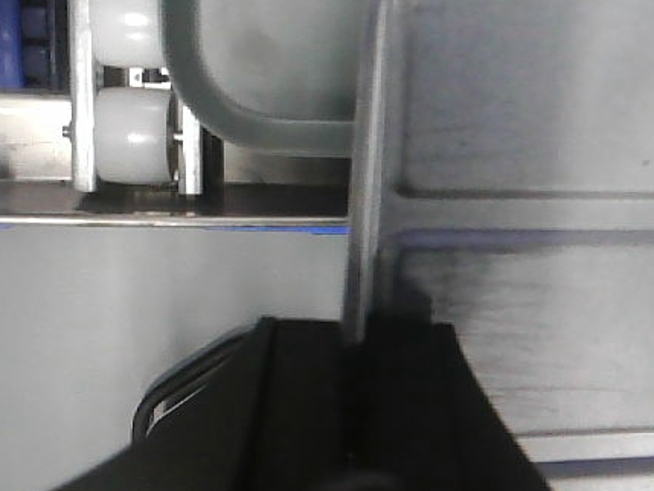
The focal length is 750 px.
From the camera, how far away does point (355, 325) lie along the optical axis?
4.64 inches

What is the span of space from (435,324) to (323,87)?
142 mm

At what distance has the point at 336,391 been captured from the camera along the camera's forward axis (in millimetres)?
100

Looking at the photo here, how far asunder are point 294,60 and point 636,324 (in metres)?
0.147

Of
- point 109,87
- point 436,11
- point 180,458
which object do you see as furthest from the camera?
point 109,87

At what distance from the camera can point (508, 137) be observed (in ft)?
0.389

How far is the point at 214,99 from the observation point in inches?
9.42

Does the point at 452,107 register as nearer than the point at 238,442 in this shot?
No

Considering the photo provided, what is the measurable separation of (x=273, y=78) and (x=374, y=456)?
17.7 centimetres

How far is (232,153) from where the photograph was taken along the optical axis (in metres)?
0.287

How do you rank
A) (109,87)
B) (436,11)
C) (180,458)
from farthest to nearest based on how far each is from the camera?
1. (109,87)
2. (436,11)
3. (180,458)

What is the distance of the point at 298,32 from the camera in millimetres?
240

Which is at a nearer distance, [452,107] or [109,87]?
[452,107]

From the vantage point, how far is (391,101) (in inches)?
4.60

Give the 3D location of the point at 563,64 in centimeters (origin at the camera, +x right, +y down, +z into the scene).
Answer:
(3.7, -2.8, 11.6)

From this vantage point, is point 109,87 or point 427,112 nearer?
point 427,112

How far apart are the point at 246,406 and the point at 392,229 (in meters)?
0.043

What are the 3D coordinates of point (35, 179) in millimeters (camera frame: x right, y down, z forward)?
(-116, -27, 303)

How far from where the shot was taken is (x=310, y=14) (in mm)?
238

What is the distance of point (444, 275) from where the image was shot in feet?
0.408

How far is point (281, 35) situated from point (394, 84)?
0.435ft

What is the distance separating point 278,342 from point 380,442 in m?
0.029

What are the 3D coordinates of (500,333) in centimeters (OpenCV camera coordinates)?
(3.0, 1.5, 12.9)
